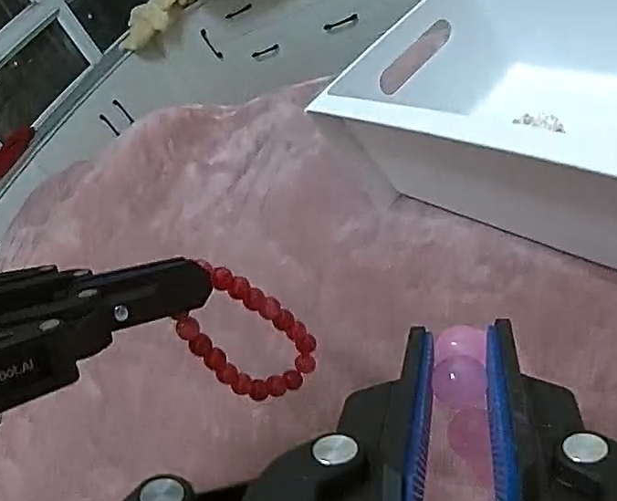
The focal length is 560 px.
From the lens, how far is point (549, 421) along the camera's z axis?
0.08m

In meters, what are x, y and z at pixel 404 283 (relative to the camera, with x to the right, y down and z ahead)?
(0.056, 0.019, 0.327)

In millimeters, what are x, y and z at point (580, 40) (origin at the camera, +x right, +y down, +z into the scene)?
(186, -149, 341)

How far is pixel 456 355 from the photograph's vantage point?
4.54 inches

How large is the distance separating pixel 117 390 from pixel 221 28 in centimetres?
164.8

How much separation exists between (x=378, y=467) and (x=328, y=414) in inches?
9.81

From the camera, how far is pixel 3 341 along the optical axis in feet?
0.49

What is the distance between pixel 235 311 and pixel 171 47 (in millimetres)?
1892

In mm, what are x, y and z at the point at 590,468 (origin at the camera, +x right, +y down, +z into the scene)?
(38, 33, 69)

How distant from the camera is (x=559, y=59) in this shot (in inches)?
14.73

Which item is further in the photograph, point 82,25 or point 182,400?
point 82,25

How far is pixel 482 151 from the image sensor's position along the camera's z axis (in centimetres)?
24.8

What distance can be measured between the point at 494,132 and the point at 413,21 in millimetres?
191

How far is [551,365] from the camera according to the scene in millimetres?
237

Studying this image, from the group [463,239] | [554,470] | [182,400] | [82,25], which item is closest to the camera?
[554,470]

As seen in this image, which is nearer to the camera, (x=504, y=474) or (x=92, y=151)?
(x=504, y=474)

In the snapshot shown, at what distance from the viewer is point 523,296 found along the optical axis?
10.67 inches

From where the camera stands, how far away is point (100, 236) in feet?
2.37

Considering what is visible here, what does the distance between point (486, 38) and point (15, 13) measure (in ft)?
8.69

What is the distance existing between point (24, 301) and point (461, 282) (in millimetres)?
222

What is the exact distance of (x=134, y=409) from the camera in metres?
0.45

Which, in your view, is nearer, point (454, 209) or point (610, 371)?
point (610, 371)

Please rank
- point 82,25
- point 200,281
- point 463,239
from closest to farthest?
1. point 200,281
2. point 463,239
3. point 82,25
